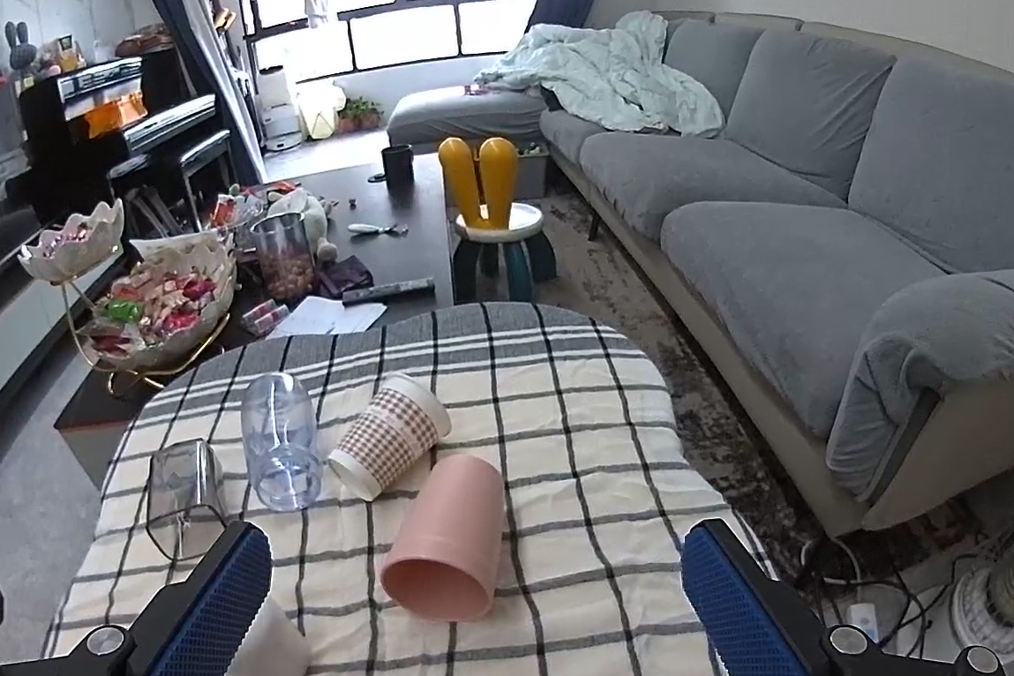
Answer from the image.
### In image terms, which way, left or right, should the gripper shift to go from the pink cup at column 431, row 584 over to the white cup at column 274, row 656?
left

### If the camera's view of one object were obstructed by the other after lining them up, which would be getting obstructed, the white cup at column 274, row 656 or the checkered paper cup at column 401, row 421?
the checkered paper cup

### If you cut the photo vertically between the pink cup at column 431, row 584 and the white cup at column 274, row 656, would the white cup at column 274, row 656 be on the right-hand piece?
no

### When rendering a z-buffer whose values increase with distance from the camera, which has the smaller value, the white cup at column 274, row 656 or the checkered paper cup at column 401, row 421?
the white cup

